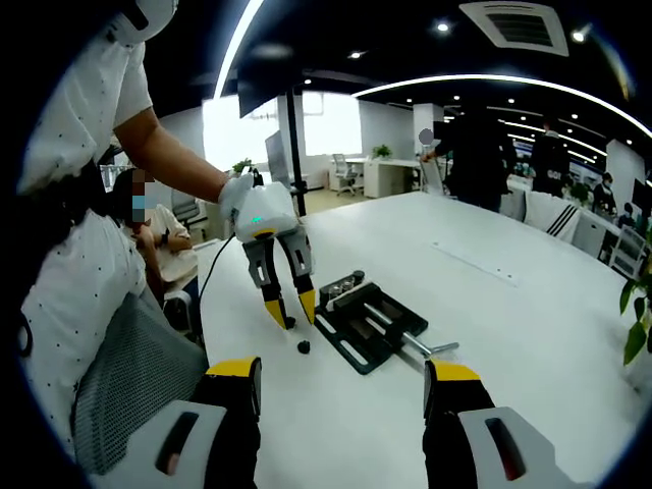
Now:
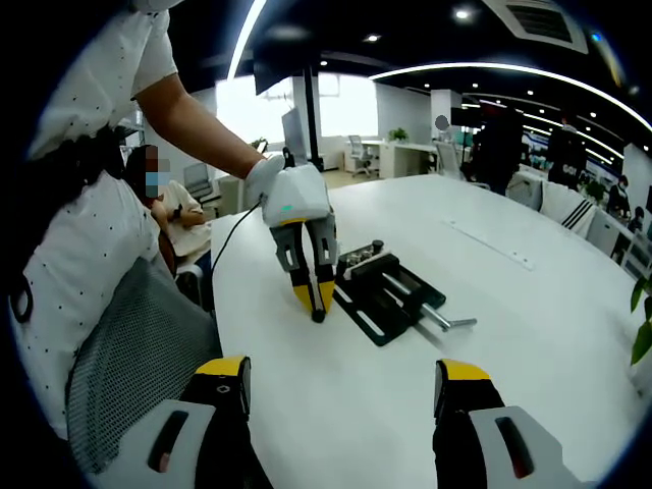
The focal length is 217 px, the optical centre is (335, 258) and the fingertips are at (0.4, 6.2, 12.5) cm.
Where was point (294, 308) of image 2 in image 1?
[279, 338]
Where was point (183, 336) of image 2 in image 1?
[175, 366]
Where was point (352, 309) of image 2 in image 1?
[336, 339]
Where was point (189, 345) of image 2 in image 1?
[181, 375]
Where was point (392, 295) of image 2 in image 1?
[374, 324]
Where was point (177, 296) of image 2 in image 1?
[167, 330]
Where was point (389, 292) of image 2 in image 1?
[371, 321]
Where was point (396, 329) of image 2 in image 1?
[379, 358]
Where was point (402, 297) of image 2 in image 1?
[384, 326]
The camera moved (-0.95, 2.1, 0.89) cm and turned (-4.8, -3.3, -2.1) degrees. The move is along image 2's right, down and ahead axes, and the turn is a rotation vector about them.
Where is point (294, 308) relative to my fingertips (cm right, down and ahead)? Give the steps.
Same point in image 1: (279, 338)
Lens distortion: small
With the camera's turn undone = (279, 338) rotated by (4.8, 3.3, 2.1) degrees = (291, 315)
Shift in y = 315 − 308 = 7 px, too small to triangulate
Depth by eye ≈ 31.7 cm
Right of the camera ≈ -6.2 cm
Down from the camera ≈ 7.5 cm
From the fingertips = (right, down, depth) − fingertips = (-6.2, 7.5, 31.7) − (0.4, 6.2, 12.5) = (-6.6, 1.3, 19.2) cm
Would closing now pinch that exact spot? no
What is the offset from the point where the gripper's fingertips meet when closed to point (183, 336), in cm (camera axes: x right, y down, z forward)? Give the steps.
Same point in image 1: (175, 366)
Lens distortion: too large to triangulate
Depth by eye ≈ 22.0 cm
Right of the camera ≈ -20.0 cm
Down from the camera ≈ 10.3 cm
From the fingertips = (right, down, depth) − fingertips = (-20.0, 10.3, 22.0) − (0.4, 6.2, 12.5) = (-20.4, 4.1, 9.5) cm
Would closing now pinch that exact spot? no
